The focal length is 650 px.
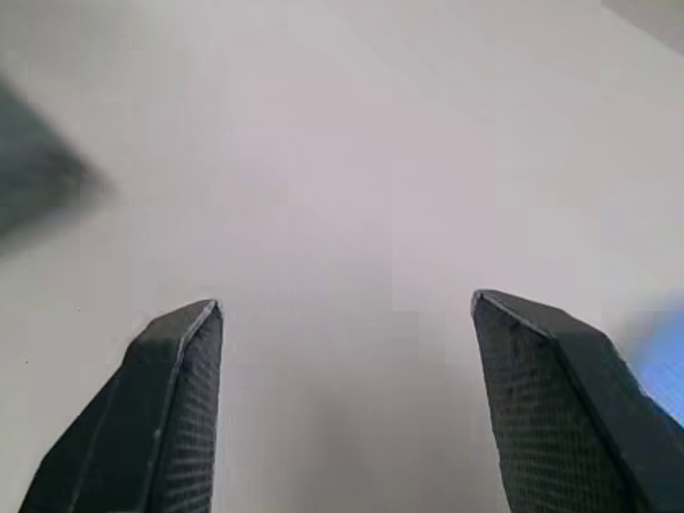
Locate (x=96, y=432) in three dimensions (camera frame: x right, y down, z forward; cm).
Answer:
(-2.5, 1.8, 6.4)

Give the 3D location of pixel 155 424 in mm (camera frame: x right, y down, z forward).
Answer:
(-19, 17, 64)

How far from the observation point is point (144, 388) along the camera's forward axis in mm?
68

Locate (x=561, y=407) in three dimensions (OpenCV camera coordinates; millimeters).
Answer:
(24, 17, 72)

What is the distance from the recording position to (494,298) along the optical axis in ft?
0.32

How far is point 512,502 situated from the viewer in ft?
0.28

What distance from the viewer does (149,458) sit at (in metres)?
0.06

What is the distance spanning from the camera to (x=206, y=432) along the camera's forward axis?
81 mm

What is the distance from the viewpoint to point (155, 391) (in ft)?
0.22

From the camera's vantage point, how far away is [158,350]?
2.88 inches

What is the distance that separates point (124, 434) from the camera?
0.06 metres

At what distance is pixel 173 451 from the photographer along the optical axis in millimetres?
66
